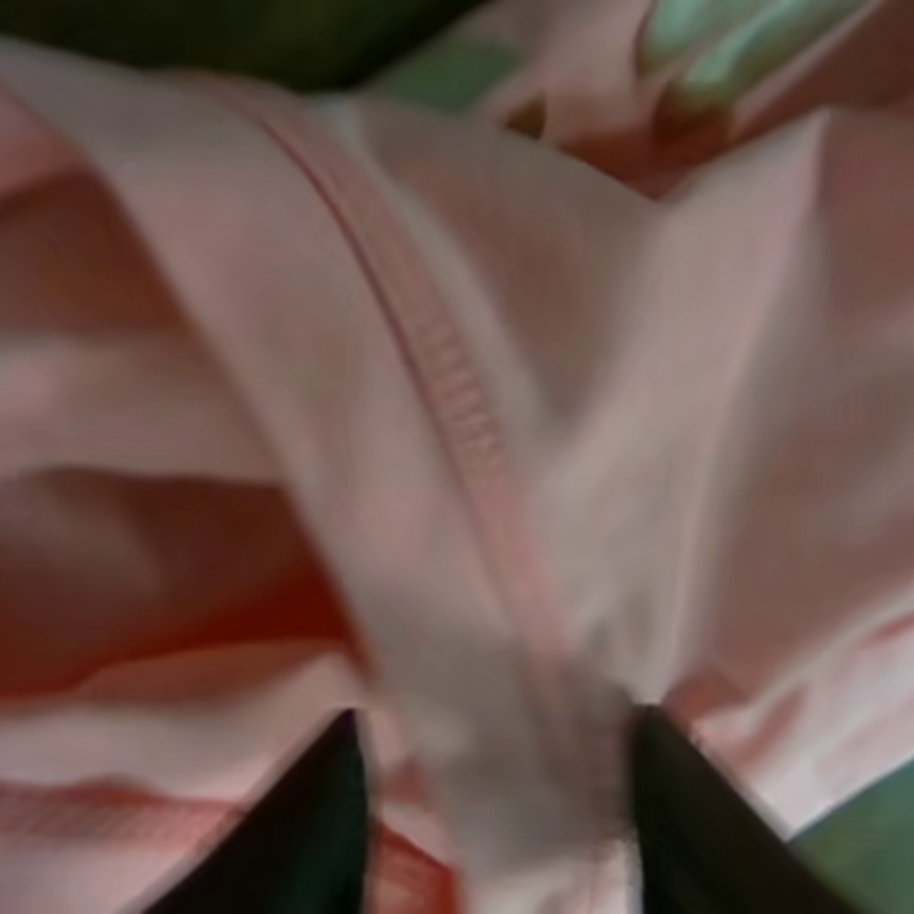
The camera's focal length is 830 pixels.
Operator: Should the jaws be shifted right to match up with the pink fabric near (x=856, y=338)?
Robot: Yes
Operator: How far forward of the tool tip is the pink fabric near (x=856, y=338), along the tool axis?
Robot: It's 2.1 inches.
